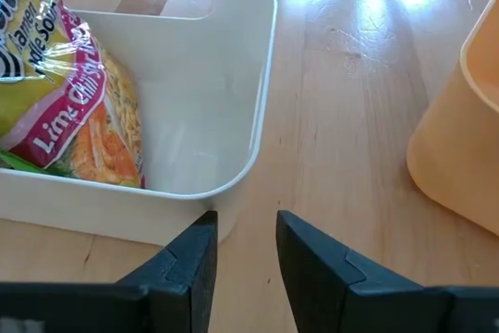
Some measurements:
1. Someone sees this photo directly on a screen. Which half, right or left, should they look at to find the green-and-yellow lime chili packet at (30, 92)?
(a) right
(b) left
b
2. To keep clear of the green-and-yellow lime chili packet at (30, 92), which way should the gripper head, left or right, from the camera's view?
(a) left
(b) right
b
